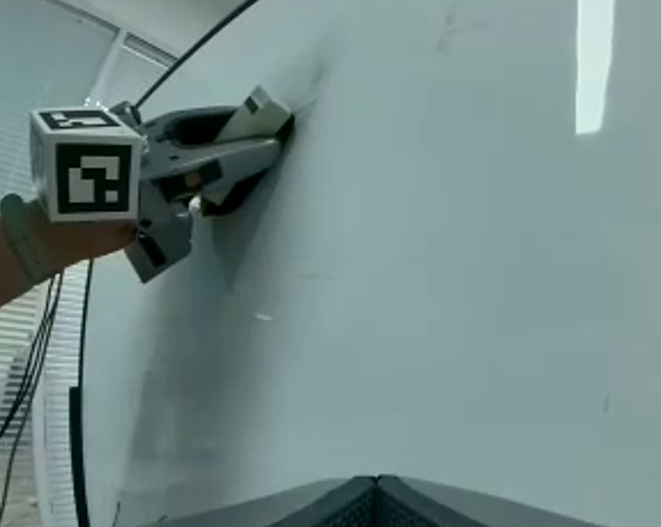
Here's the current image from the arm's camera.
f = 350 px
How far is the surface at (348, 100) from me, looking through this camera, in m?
0.282
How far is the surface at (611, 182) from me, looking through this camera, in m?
0.145
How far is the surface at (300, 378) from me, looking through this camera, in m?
0.245
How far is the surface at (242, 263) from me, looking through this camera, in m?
0.315
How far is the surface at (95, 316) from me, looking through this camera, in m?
0.566
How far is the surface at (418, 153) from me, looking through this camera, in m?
0.226
